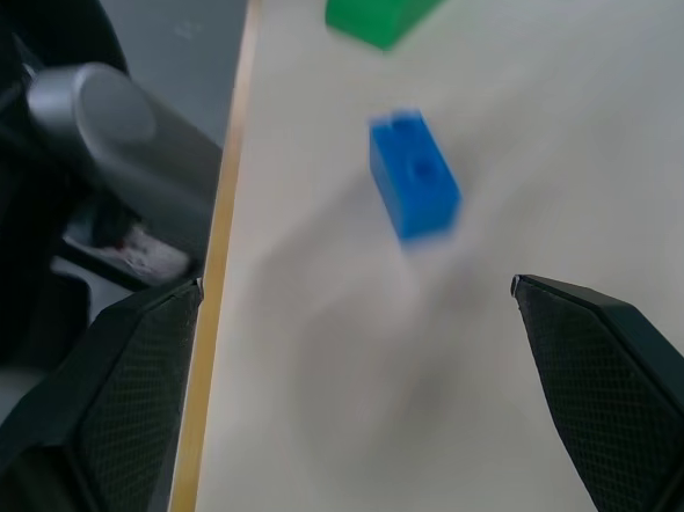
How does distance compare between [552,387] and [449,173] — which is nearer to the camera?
[552,387]

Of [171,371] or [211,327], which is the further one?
[211,327]

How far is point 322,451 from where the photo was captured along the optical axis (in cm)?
10.9

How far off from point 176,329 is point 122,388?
2.3 centimetres

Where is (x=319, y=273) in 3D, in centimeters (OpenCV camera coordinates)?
(-0.7, 0.5, 13.4)

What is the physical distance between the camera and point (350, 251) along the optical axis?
13.7cm

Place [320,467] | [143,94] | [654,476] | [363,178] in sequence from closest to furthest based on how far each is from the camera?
1. [654,476]
2. [320,467]
3. [363,178]
4. [143,94]

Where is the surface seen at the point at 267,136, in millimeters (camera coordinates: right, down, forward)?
(-26, -42, 161)

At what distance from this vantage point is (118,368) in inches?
2.49

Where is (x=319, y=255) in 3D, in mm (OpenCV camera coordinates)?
(-7, 0, 137)

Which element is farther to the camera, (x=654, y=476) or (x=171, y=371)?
(x=171, y=371)

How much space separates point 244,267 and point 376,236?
0.041 m

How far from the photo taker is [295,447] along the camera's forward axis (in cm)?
11.1

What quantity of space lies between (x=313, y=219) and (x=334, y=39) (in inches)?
3.33

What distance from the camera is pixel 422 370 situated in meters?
0.117

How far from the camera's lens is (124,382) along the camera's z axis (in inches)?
2.56

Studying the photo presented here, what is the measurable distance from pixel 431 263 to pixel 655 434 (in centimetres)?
7.7

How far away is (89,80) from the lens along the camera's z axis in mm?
307

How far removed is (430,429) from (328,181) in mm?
82

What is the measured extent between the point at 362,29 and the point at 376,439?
147 mm

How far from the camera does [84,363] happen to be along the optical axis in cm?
6.3

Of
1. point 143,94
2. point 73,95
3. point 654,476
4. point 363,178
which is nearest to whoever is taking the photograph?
point 654,476

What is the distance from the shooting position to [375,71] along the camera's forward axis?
172mm
